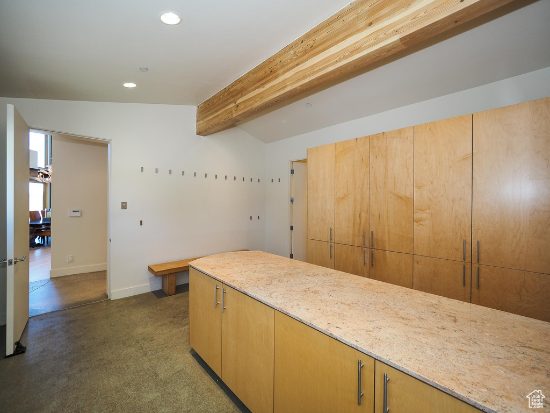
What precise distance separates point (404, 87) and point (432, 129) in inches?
29.7

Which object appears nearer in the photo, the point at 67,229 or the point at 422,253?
the point at 422,253

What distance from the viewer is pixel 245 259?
94.3 inches

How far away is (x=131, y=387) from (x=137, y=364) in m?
0.30

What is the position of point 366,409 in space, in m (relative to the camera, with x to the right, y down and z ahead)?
(0.36, 0.80, 0.97)

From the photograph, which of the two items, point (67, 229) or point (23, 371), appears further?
point (67, 229)

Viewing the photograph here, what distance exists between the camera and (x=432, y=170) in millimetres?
2518

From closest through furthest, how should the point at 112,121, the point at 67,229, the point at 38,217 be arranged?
the point at 112,121, the point at 67,229, the point at 38,217

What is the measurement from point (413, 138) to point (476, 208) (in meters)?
0.93

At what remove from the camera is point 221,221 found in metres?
4.82

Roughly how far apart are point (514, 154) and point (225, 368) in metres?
2.85

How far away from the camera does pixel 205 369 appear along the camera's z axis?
2.12m

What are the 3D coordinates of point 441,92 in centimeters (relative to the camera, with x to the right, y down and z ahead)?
(197, -134, 290)

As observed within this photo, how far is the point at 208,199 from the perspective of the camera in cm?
462

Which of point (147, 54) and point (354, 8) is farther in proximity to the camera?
point (147, 54)

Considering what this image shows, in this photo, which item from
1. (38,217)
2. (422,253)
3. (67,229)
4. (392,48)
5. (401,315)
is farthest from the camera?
(38,217)

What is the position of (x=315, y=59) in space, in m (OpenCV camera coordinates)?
(0.35, -1.26, 2.11)

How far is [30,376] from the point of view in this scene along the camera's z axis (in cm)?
203

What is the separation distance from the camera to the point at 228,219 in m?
4.93

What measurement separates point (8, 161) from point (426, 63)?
4023mm

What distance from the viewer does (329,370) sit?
1.11 m

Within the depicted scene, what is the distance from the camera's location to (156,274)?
3.63 metres

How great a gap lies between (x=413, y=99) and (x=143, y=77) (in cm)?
330
